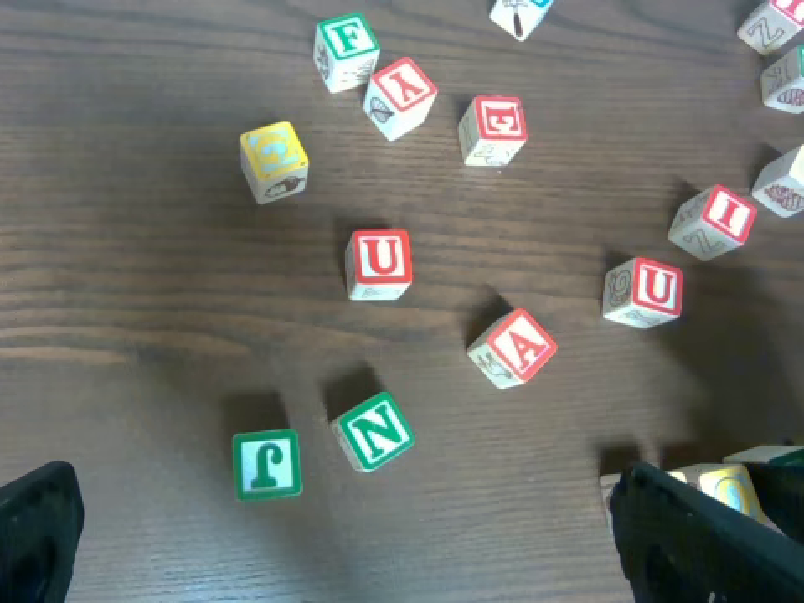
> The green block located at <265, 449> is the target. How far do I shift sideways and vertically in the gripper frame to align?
Left by 3.5 cm; down by 10.0 cm.
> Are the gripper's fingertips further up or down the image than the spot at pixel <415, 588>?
Up.
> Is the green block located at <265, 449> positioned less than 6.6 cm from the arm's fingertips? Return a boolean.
False
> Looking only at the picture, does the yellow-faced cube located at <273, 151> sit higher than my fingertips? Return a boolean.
True.
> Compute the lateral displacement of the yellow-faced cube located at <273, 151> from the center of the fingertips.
Left by 3.7 cm.
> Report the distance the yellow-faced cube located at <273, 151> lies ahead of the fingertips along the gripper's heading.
23.1 cm.
